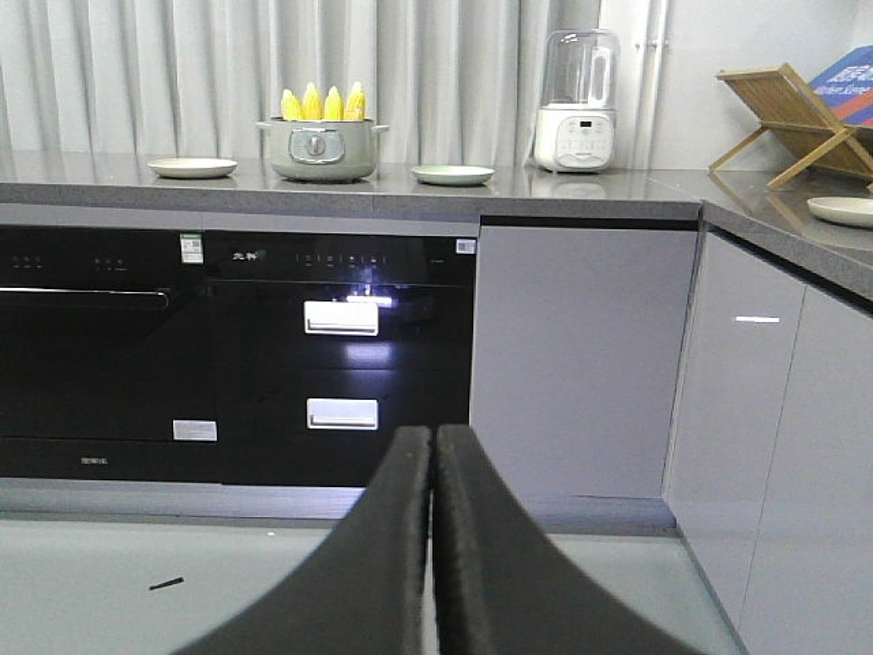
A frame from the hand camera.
> If this photo were rotated 180 degrees, would the white blender end up to the right or left of the corn?
left
> In a selfie-style mirrored version of this photo, is the white plate seen at (186, 167) on the left side?
no
> After a quarter turn to the right, which edge would the wooden rack seen at (789, 109) be closer to, the bottom or top?
bottom
> Which sits closer to the frame's left border: the corn or the white blender?
the corn
